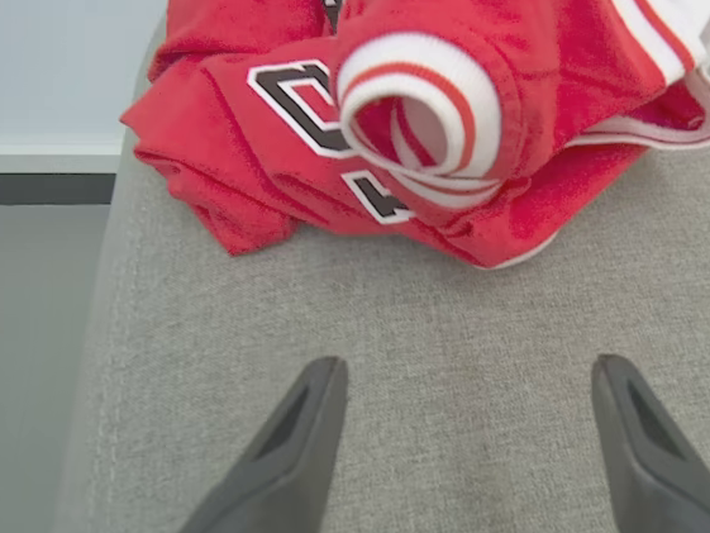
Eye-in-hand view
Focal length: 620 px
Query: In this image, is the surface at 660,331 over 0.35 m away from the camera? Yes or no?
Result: No
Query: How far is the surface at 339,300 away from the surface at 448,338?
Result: 0.034 m
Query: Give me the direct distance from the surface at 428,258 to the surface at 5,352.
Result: 0.511 m
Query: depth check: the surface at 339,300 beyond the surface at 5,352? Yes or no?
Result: No
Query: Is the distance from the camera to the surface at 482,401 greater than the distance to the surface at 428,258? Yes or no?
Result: No
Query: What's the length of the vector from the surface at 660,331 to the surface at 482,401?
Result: 0.056 m
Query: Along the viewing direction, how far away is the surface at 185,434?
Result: 0.160 m
